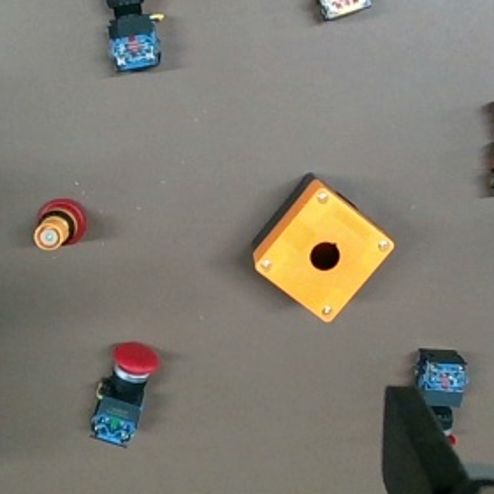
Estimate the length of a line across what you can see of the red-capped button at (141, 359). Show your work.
Physical size ≈ 3.5 cm
Edge pixels: (115, 353), (158, 364)
Apparent size = √((158 − 115)² + (364 − 353)²) = 44 px
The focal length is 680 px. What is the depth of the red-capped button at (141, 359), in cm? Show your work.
Distance from the camera = focal length × physical size ÷ apparent size = 680 × 3.5 ÷ 44 = 54.1 cm
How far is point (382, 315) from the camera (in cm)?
56.6
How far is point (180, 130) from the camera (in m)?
0.532
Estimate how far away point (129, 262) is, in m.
0.550
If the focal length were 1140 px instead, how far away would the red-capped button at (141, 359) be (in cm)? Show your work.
Distance from the camera = focal length × physical size ÷ apparent size = 1140 × 3.5 ÷ 44 = 90.7 cm
